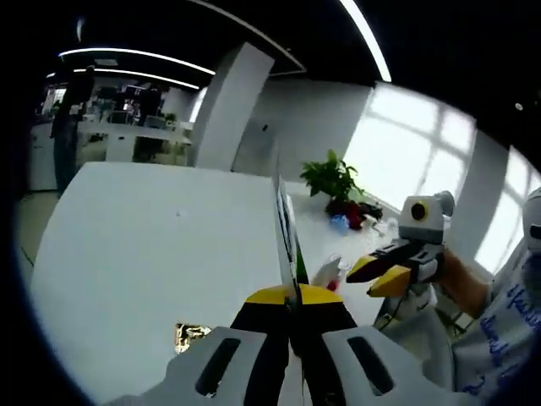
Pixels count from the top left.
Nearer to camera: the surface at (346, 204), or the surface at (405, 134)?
the surface at (346, 204)
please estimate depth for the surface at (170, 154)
2.71 meters
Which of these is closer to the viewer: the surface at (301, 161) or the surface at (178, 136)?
the surface at (178, 136)
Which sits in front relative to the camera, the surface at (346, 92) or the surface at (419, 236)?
the surface at (419, 236)
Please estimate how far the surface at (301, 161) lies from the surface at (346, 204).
1.86 meters
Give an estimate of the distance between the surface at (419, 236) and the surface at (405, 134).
2.44 meters
